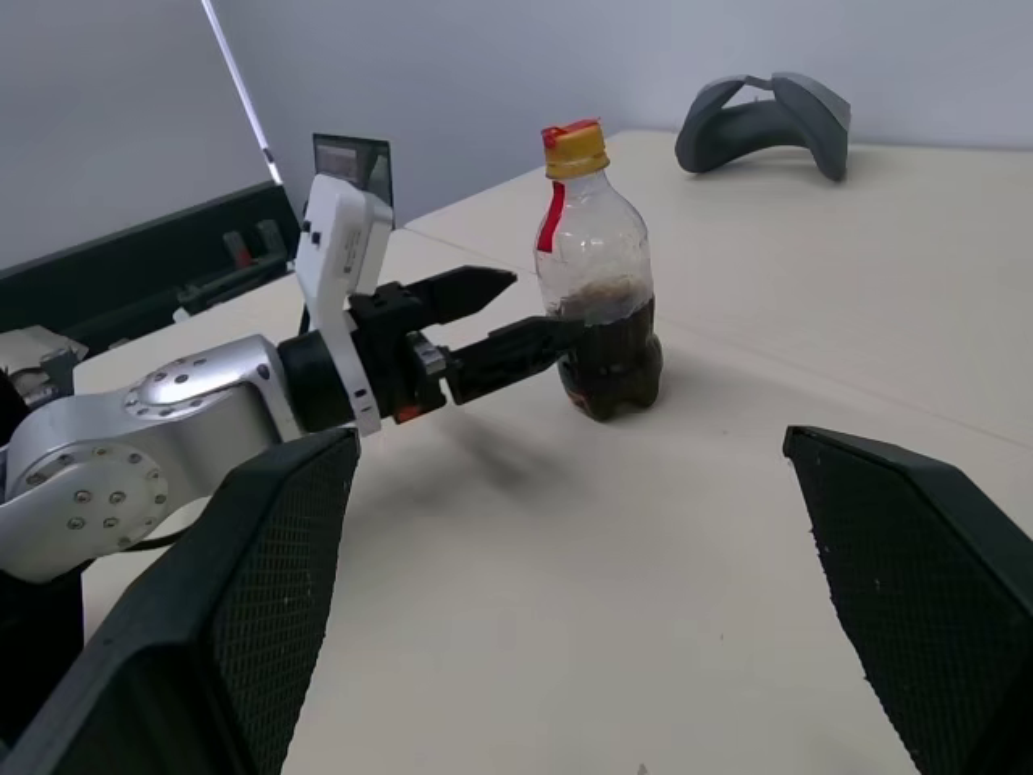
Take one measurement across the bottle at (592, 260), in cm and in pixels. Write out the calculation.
Physical size: about 15.7 cm
Opposite edges: (576, 123), (612, 417)
Size in pixels = sqrt((612 - 576)^2 + (417 - 123)^2) = 296 px
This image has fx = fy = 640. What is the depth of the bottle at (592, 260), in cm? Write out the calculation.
Depth = focal length * physical size / size in pixels = 640 * 15.7 / 296 = 33.9 cm
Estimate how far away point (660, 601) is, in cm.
26.1
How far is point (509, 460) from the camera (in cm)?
35.5
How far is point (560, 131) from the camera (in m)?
0.294
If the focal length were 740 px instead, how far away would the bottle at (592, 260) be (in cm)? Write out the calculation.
Depth = focal length * physical size / size in pixels = 740 * 15.7 / 296 = 39.2 cm
